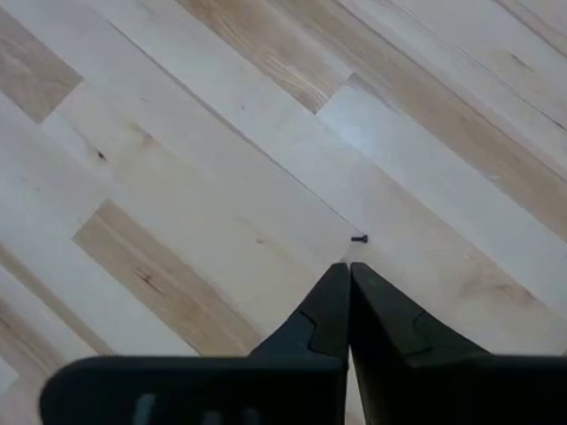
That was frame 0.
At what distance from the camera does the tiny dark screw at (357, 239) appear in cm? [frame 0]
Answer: 25.9 cm
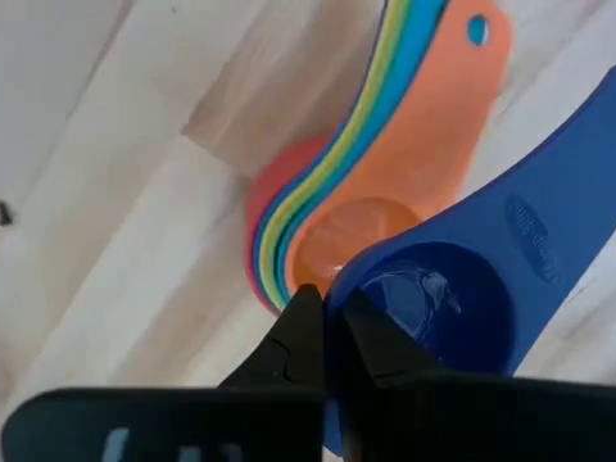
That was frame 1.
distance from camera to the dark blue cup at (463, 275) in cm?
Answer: 12.0 cm
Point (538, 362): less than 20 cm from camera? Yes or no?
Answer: no
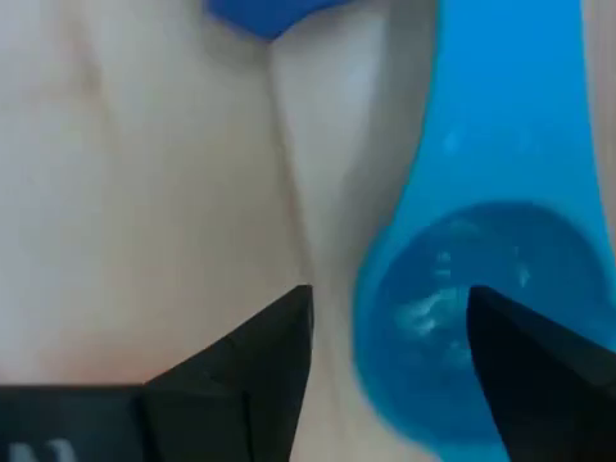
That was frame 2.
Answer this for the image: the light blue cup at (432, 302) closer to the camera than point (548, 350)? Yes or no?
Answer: no
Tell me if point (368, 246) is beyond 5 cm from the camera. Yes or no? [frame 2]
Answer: yes
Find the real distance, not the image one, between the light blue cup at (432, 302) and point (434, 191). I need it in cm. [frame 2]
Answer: 3.3 cm
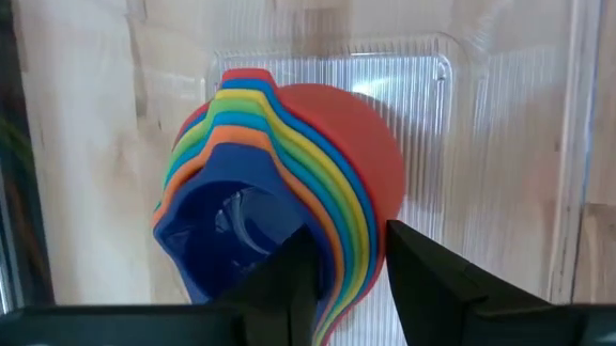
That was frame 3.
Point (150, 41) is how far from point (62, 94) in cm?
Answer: 8.0 cm
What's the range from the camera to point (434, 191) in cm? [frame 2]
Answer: 9.0 cm
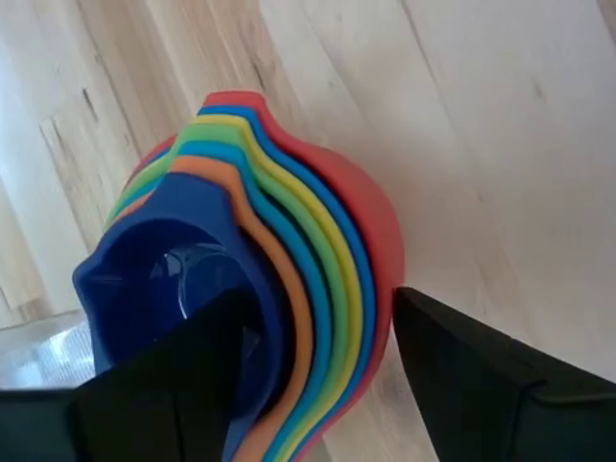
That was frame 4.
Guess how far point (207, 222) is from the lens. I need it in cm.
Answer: 9.3 cm
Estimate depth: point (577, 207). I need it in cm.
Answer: 12.1 cm
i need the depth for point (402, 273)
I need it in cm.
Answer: 13.7 cm
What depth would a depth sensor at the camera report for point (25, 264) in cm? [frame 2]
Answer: 11.7 cm
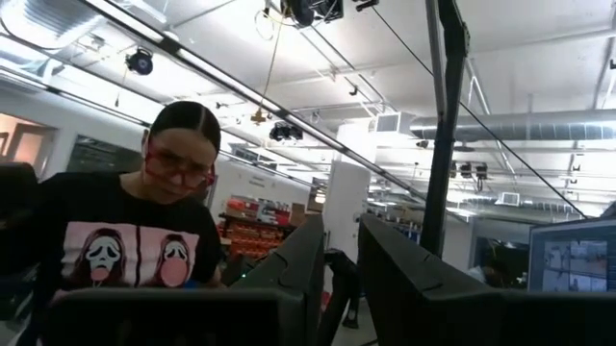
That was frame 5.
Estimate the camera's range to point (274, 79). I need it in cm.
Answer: 412.1 cm
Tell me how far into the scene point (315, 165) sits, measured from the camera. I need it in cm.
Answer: 561.9 cm
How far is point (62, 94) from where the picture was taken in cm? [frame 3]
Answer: 23.0 cm
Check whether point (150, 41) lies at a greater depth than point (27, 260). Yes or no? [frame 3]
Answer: no
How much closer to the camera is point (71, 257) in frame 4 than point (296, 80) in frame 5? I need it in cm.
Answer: 388.1 cm
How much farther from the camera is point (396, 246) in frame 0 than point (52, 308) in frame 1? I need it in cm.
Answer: 4.4 cm
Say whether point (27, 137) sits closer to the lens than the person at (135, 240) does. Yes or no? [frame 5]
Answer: no
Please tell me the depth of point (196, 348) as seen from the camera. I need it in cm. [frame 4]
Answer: 7.3 cm
